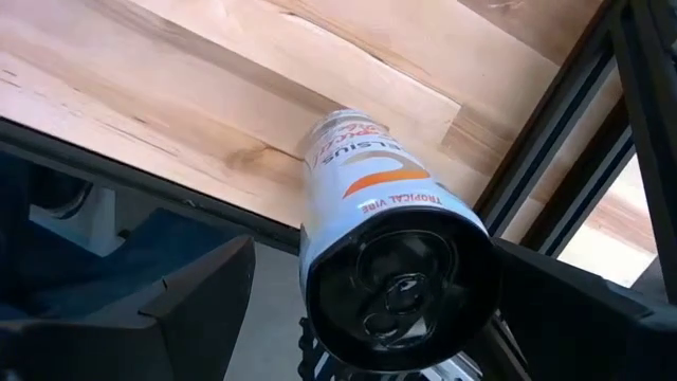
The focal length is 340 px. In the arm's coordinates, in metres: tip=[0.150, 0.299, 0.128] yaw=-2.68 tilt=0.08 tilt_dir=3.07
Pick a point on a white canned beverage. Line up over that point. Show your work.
White canned beverage: at (386, 254)
Where the gripper would land: (377, 248)
Gap right in the image ≈ 0.000 m
Gap up in the image ≈ 0.005 m
Image right, in the arm's axes = (cos(yaw), sin(yaw)) = (cos(-2.68), sin(-2.68)) = (-0.895, -0.445)
Image up, in the arm's axes = (-sin(yaw), cos(yaw)) = (0.445, -0.895)
Move = gap right × image right + gap up × image up = 0.000 × (-0.895, -0.445) + 0.005 × (0.445, -0.895) = (0.002, -0.004) m
Goal = tip + move = (0.150, 0.299) + (0.002, -0.004) = (0.152, 0.295) m
Distance to move = √(0.002² + (-0.004)²) = 0.004 m
Lined up to begin with (within 0.02 m)? 0.004 < 0.02, so yes
